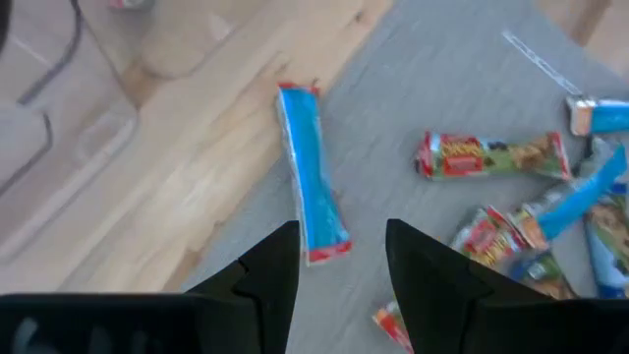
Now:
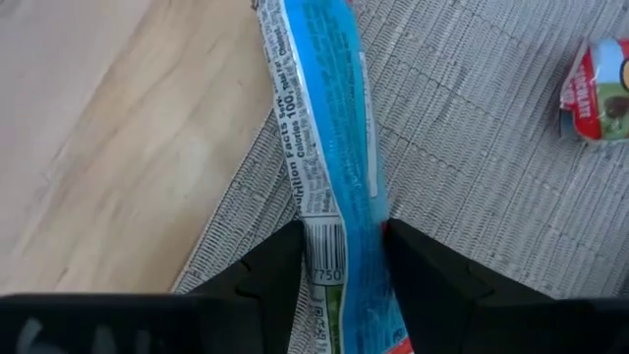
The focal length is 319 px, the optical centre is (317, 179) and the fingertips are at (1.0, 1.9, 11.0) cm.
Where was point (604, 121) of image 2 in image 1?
[434, 167]
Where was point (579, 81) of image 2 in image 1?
[425, 149]
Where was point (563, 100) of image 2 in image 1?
[418, 157]
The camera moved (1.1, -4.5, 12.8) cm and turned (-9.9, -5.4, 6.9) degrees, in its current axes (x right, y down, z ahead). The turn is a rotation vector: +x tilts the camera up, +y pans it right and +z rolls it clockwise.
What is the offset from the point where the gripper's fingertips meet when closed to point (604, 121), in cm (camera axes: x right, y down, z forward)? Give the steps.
Same point in image 1: (434, 167)
Lens distortion: small
Corrected for the turn = (434, 167) rotated by (9.9, 5.4, -6.9) degrees = (467, 92)
Disparity in x = 467 - 604 = -137 px
Pixels from centre = 467 - 317 = 150 px
Depth = (focal length * move right - pixels from centre * move ahead) / disparity = (319 * 1.1 - 150 * 12.8) / (-137) = (350.9 - 1920) / (-137) = -1569.1 / (-137) = 11.5 cm
Right of the camera: about 10.5 cm
Down from the camera: about -2.1 cm
Offset = (right, down, depth) - fingertips = (10.5, -2.1, 11.5) - (1.0, 1.9, 11.0) = (9.5, -4.0, 0.5) cm
Between the fingers? no
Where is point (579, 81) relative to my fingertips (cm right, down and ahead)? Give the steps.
Same point in image 1: (425, 149)
Lens distortion: small
Corrected for the turn = (425, 149) rotated by (9.9, 5.4, -6.9) degrees = (456, 74)
Disparity in x = 456 - 579 = -123 px
Pixels from centre = 456 - 317 = 139 px
Depth = (focal length * move right - pixels from centre * move ahead) / disparity = (319 * 1.1 - 139 * 12.8) / (-123) = (350.9 - 1779.2) / (-123) = -1428.3 / (-123) = 11.6 cm
Right of the camera: about 9.7 cm
Down from the camera: about -3.6 cm
Offset = (right, down, depth) - fingertips = (9.7, -3.6, 11.6) - (1.0, 1.9, 11.0) = (8.7, -5.5, 0.6) cm
Between the fingers? no
